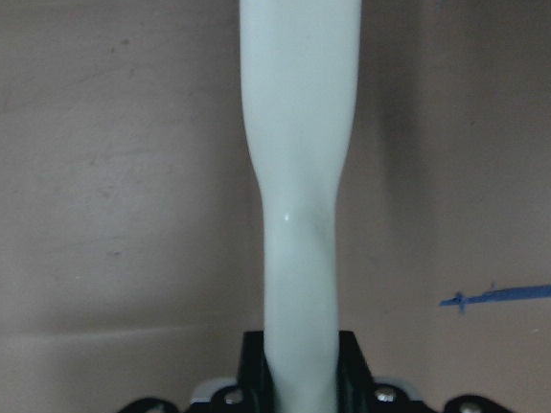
Q: Distance of the spot at pixel (x=286, y=114) from the lens?
A: approximately 14.6 cm
Q: Which has the lower depth value, the spot at pixel (x=167, y=170) or the spot at pixel (x=277, y=355)?
A: the spot at pixel (x=277, y=355)
Q: Where along the depth axis is the spot at pixel (x=57, y=200), counting from the camera?
A: approximately 29.8 cm
